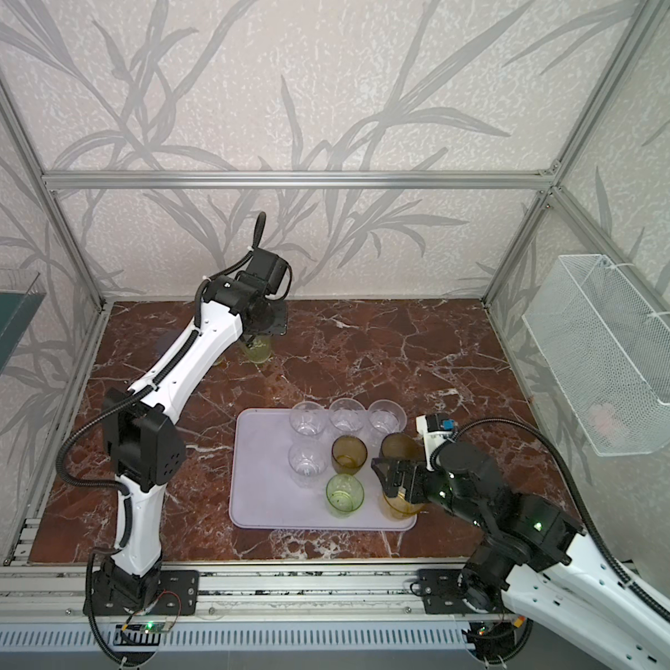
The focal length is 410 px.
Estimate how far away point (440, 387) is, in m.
1.050
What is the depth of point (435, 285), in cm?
126.1
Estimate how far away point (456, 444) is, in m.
0.596
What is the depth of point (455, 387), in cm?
104.4
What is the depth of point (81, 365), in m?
1.132
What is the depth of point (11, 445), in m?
0.890
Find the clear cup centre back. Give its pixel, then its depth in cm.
(347, 415), 93.6 cm
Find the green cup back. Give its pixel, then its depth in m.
(343, 491), 0.865 m
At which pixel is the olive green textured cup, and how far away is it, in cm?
(348, 455), 90.6 cm
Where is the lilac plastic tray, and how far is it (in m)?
(279, 475), 0.893 m
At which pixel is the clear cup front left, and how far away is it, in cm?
(307, 417), 92.7 cm
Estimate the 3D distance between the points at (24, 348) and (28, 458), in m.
0.252
